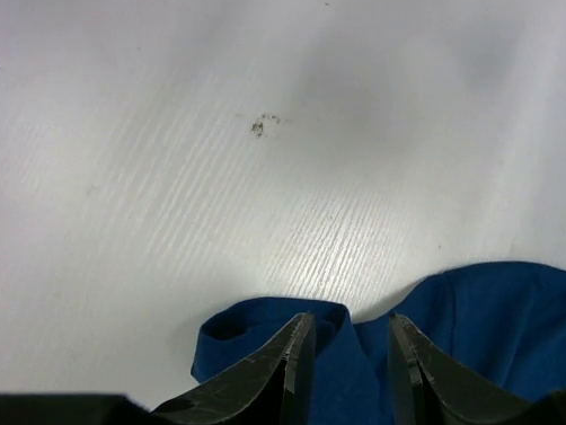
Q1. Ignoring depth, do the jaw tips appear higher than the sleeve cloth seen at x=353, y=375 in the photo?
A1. Yes

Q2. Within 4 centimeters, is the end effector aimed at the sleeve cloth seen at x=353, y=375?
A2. No

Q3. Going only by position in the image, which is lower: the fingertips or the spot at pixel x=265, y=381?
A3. The spot at pixel x=265, y=381

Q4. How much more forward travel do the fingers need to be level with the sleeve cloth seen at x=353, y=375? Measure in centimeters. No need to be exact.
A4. 3 centimeters

